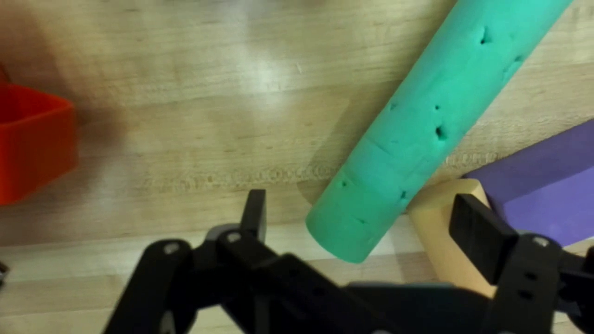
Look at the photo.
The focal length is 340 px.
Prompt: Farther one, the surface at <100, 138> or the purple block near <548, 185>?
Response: surface at <100, 138>

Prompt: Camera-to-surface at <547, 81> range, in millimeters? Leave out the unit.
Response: 173

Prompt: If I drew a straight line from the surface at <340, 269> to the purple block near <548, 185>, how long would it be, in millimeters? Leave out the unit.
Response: 119

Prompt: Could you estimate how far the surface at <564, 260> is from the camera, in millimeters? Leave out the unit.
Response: 111

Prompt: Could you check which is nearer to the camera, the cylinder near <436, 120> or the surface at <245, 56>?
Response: cylinder near <436, 120>

